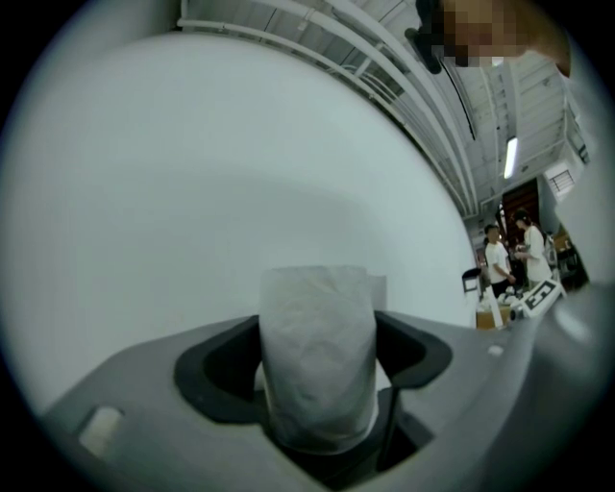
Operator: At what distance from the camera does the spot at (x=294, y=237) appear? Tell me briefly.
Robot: 18.5 cm, roughly.
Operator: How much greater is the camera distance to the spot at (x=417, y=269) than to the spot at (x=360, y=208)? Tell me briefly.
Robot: About 7.3 cm further away.
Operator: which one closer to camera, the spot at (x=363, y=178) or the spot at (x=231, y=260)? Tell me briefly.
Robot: The spot at (x=231, y=260) is the nearer one.
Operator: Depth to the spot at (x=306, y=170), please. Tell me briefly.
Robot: I'd say 23.3 cm.
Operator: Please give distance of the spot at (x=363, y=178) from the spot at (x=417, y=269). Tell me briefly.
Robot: Straight line: 29.4 cm.
